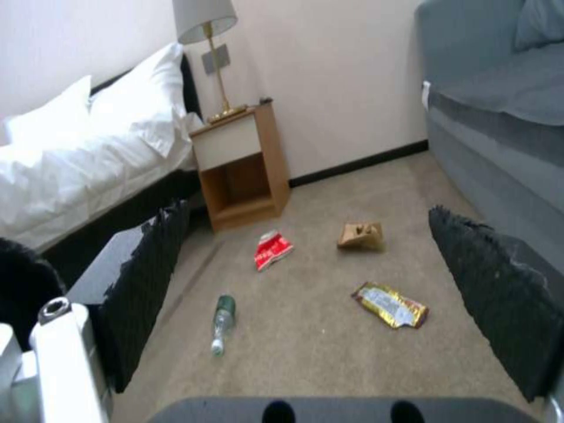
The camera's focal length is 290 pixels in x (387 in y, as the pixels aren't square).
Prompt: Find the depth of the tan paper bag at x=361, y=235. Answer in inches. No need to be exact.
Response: Approximately 38 inches

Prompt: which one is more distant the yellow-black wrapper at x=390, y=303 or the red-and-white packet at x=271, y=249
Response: The red-and-white packet

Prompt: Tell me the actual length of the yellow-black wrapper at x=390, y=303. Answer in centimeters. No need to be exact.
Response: Approximately 19 centimeters

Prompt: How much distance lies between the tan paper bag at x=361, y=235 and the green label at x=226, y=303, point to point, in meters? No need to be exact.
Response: Approximately 0.47 meters

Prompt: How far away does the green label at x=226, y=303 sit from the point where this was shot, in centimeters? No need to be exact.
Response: Approximately 87 centimeters

